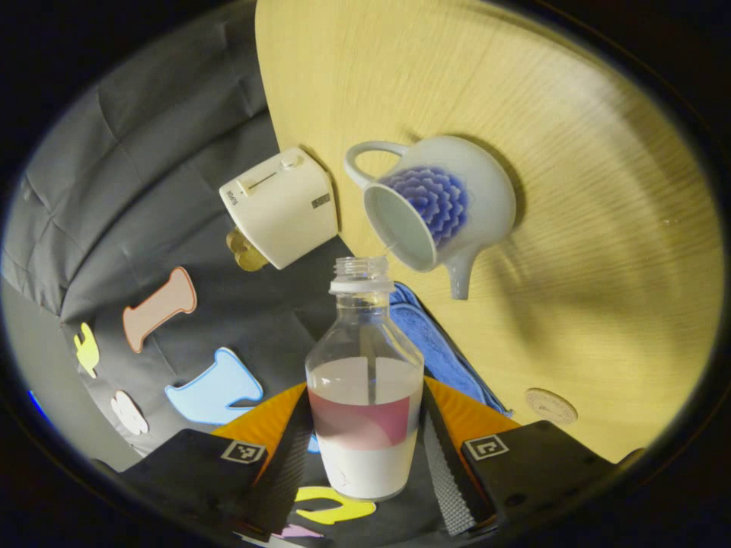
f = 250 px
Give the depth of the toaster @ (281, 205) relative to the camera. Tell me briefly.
0.313 m from the camera.

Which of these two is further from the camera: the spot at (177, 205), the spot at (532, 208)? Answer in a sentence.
I'd go with the spot at (177, 205).

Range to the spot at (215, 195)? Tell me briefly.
Roughly 0.555 m from the viewpoint.

